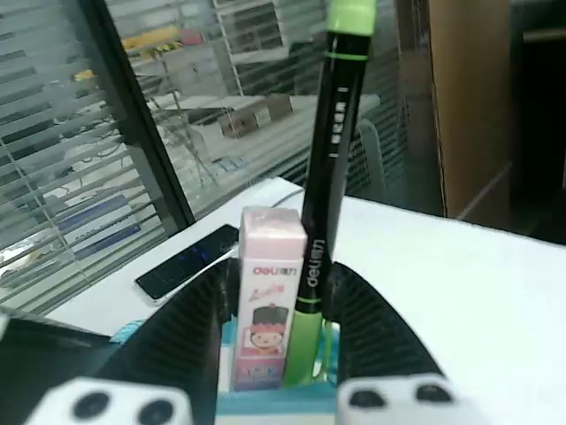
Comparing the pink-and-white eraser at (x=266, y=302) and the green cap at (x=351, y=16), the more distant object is the pink-and-white eraser.
